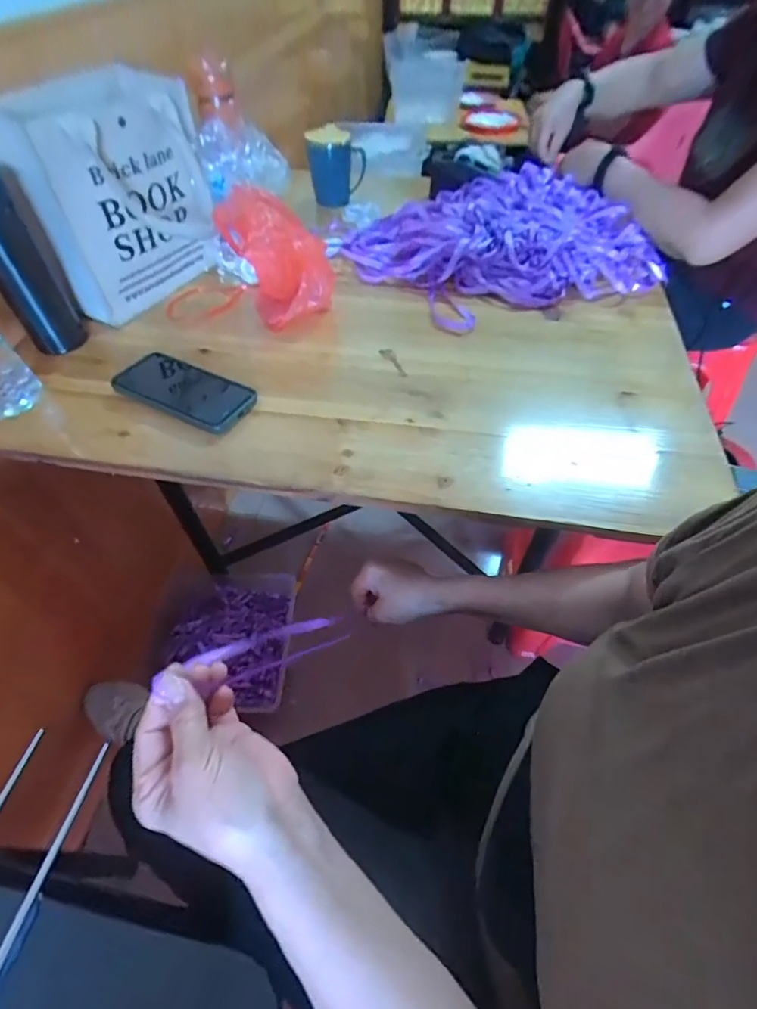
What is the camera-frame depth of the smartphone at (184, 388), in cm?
54.2
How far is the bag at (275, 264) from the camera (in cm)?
62.4
